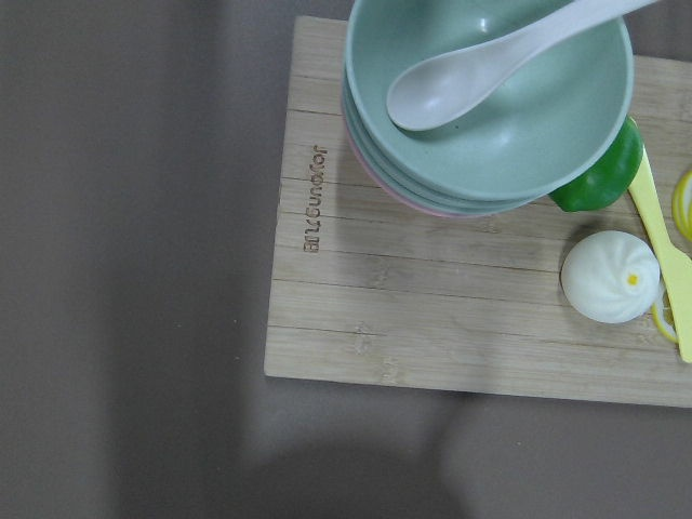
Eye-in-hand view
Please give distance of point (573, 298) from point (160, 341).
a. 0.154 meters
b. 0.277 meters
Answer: b
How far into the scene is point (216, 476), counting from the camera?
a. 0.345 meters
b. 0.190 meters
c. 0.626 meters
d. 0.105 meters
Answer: a
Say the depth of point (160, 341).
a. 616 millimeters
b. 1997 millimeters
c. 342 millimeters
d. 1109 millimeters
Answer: c
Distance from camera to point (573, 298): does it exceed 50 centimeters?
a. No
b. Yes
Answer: a
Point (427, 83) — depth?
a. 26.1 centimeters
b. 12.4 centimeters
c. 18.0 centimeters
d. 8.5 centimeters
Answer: a
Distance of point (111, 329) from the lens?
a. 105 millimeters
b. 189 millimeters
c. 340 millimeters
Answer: c
